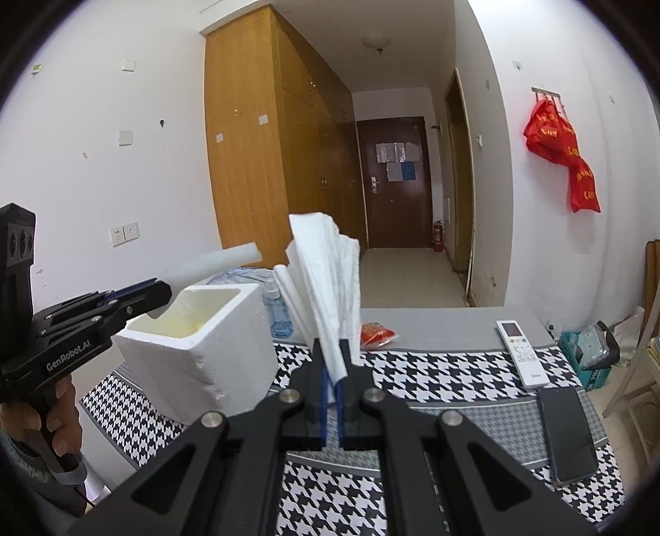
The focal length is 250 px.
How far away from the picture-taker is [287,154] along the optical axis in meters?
1.418

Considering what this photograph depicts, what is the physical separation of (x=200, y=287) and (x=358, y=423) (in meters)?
0.389

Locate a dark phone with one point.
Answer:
[567,433]

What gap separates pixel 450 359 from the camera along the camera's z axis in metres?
0.381

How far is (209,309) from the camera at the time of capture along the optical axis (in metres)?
0.387

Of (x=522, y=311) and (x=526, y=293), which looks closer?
(x=522, y=311)

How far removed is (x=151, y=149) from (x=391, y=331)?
1.528m

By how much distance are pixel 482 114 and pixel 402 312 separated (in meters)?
1.515

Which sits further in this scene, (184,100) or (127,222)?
(184,100)

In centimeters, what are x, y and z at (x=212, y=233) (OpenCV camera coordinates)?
(-82.5, -33.0, 161.2)

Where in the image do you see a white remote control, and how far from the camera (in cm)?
(521, 349), 32.9 cm

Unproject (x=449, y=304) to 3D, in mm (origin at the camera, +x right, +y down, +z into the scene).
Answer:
(1046, 204, 2038)

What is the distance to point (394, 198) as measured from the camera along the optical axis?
3608mm

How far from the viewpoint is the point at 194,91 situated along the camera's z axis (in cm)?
120.2

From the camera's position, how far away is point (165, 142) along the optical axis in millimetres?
1109

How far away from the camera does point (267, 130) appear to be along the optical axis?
1.310 meters

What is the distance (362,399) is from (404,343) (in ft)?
1.300

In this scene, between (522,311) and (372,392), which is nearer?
(372,392)

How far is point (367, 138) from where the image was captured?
11.074ft
